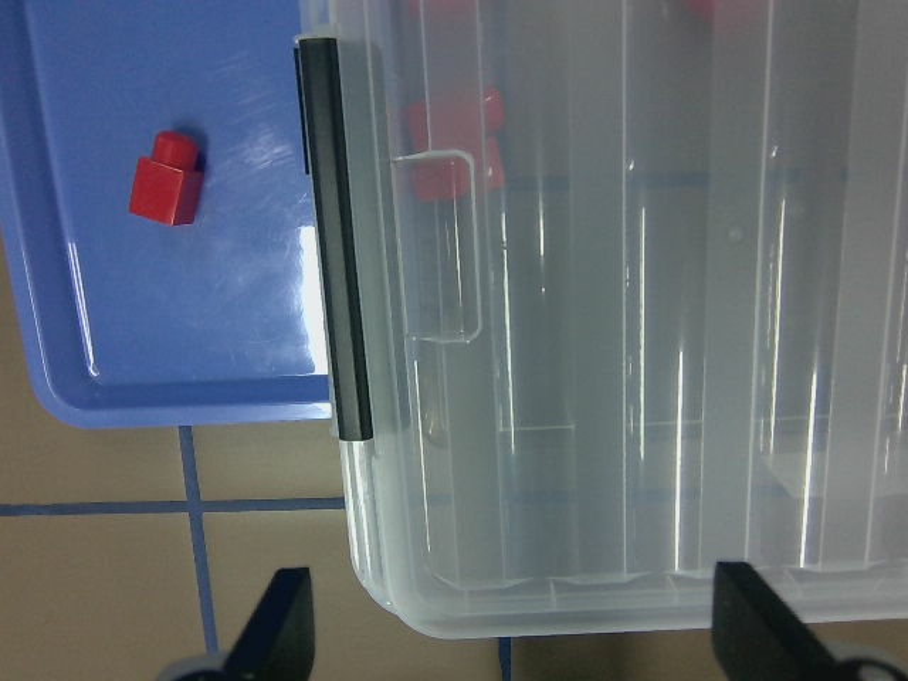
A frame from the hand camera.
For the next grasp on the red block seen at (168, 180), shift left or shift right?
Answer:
left
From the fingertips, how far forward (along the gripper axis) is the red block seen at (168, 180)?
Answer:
26.4 cm
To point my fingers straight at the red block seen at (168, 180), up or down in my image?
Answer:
up
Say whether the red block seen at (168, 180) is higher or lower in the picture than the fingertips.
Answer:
higher
